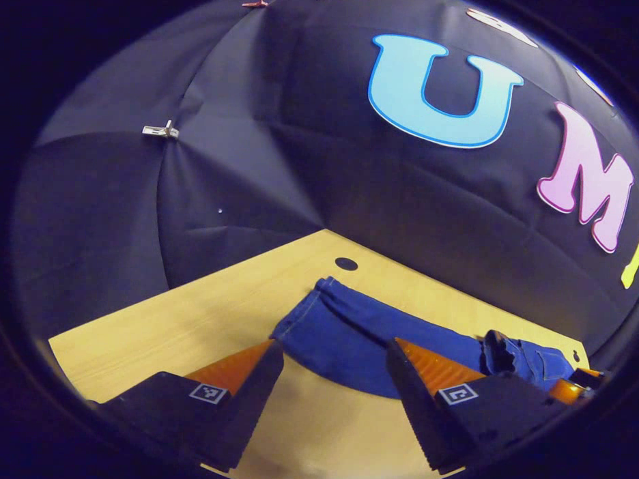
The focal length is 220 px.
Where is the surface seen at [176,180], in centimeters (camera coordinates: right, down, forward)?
(-36.6, -17.1, 45.1)

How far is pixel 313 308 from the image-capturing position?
1.073 ft

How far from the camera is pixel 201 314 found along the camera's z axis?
25.6cm

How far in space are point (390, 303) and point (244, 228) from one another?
0.433 metres

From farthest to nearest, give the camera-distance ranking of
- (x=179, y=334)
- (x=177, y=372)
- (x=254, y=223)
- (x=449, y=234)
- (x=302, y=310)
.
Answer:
(x=254, y=223) → (x=449, y=234) → (x=302, y=310) → (x=179, y=334) → (x=177, y=372)

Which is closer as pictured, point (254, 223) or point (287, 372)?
point (287, 372)

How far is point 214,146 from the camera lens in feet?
1.505

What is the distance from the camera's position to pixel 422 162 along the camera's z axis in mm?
367

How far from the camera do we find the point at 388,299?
396 millimetres

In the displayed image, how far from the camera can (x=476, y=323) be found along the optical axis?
35.1 centimetres

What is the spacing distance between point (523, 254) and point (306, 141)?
1.902ft

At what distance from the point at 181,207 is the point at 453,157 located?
634 millimetres

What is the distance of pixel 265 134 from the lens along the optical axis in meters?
0.482

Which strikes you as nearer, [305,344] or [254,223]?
[305,344]

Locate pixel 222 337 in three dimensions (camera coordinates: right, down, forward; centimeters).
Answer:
(-12.6, 13.9, 23.3)

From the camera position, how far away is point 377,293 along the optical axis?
40.9 cm

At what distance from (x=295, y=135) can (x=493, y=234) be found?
1.679ft

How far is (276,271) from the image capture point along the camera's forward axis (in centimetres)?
39.9

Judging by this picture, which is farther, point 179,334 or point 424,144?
point 424,144

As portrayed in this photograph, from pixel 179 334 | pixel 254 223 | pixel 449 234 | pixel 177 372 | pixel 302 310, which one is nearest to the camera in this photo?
pixel 177 372

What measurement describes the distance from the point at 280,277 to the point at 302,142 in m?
0.348

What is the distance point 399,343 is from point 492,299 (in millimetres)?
494

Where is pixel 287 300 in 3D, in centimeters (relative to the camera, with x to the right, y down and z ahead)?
(-5.3, 11.0, 33.3)
